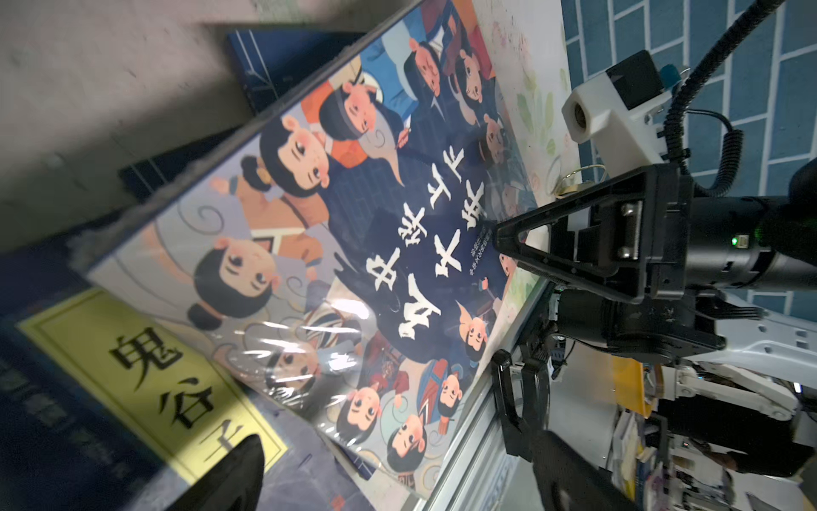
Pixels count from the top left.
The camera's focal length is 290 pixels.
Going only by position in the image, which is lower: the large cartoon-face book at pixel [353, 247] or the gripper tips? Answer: the gripper tips
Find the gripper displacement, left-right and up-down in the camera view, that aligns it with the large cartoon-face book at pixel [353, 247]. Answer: left: 17 millimetres, up: 45 millimetres
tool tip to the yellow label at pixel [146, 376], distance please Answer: approx. 84 millimetres
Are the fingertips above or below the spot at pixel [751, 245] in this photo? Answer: below
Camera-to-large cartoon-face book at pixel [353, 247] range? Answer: approx. 120 millimetres
